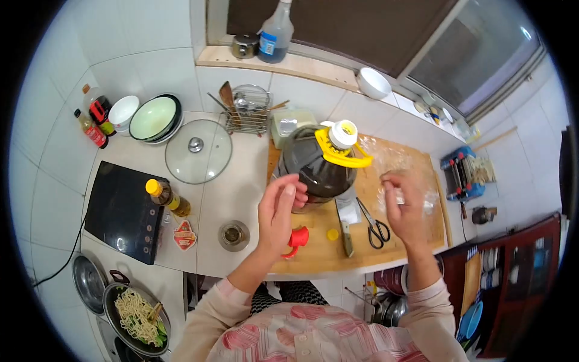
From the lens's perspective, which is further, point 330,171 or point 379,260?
point 379,260

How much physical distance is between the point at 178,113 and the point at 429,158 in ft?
4.23

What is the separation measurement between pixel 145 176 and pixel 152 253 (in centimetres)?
24.6

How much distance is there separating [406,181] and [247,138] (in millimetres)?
557

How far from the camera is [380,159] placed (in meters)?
0.78

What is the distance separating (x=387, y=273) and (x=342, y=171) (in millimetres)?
1084

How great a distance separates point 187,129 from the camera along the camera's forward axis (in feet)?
2.04

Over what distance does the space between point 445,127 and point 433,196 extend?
375mm

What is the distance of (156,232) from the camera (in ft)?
1.39

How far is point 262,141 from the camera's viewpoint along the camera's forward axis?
67.4cm

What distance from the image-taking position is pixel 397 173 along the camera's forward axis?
269mm

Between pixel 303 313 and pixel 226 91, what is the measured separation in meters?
0.58

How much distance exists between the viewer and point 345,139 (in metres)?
0.30

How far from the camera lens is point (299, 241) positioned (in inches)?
20.27

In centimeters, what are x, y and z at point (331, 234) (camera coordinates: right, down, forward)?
(13.1, 20.8, 59.1)

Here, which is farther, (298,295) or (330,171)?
(298,295)

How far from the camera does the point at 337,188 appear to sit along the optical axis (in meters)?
0.36

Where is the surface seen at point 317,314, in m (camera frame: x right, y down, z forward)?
(0.044, 0.249, 0.253)

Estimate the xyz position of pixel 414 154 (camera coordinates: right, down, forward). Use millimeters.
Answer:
(671, -100, 856)

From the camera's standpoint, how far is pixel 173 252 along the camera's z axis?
0.48 m
